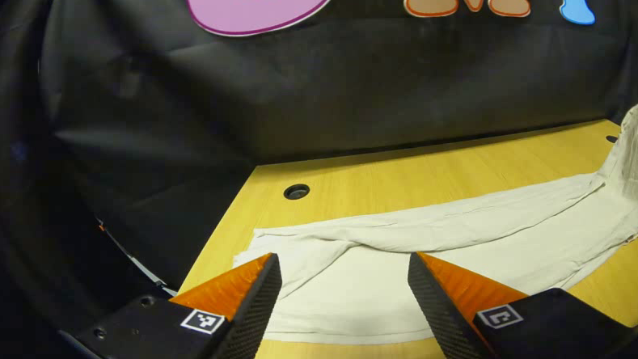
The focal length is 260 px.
Operator: Guess how far the spot at pixel (458,322) is from the lens. Answer in a sentence.
Robot: It's roughly 7.3 centimeters from the lens.
Operator: So how far away from us is the spot at pixel (300,239) in this picture? Answer in a sentence.
Robot: It's roughly 38.9 centimeters from the lens.
Operator: Find how much deeper the spot at pixel (269,19) is than the spot at pixel (239,327) in this image. Tell me briefly.
Robot: By about 25.3 centimeters.
Operator: Is it the spot at pixel (533,24) or the spot at pixel (528,82) that's farther from the camera? Tell me briefly.
Robot: The spot at pixel (528,82), I'd say.
Operator: Please compute the straight-line distance between the spot at pixel (239,327) and the spot at pixel (458,322). Tell me briefly.
Robot: Best guess: 8.1 centimeters.
